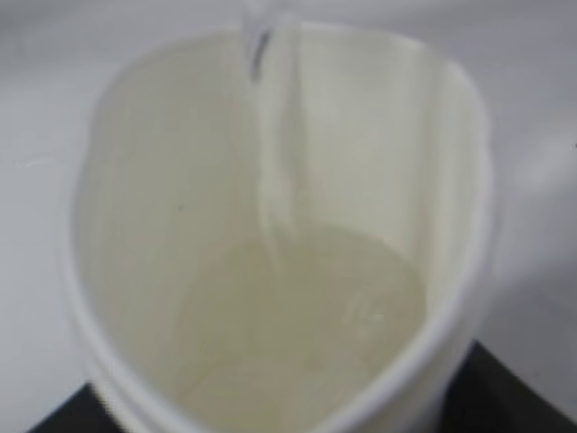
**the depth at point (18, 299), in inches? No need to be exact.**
about 10 in

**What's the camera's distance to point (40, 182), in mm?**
about 311 mm

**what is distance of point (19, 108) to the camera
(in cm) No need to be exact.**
about 36 cm

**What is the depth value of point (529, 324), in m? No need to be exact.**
about 0.20 m

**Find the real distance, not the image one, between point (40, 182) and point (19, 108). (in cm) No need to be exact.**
about 7 cm

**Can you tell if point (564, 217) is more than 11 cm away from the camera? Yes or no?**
yes

